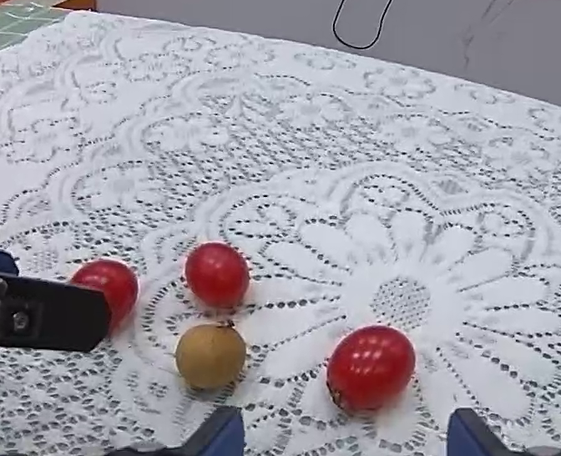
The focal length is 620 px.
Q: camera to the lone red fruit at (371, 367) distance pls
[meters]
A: 0.227 meters
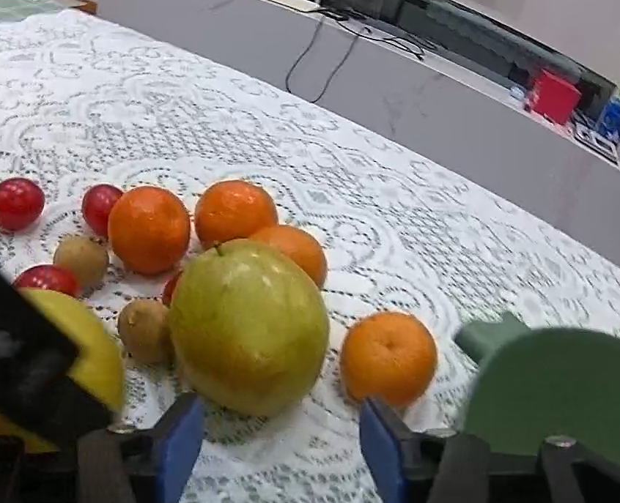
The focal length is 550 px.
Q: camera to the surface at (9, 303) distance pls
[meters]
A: 0.081 meters
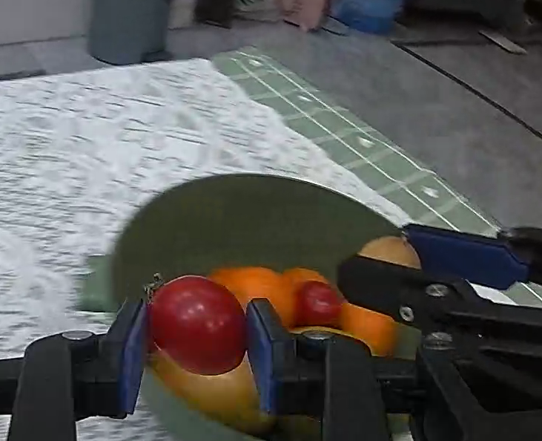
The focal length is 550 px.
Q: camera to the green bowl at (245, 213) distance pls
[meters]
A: 0.364 meters
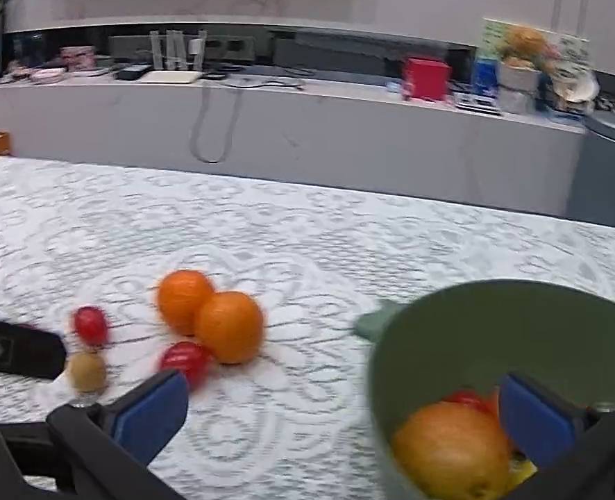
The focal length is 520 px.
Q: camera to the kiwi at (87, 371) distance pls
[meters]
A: 0.300 meters
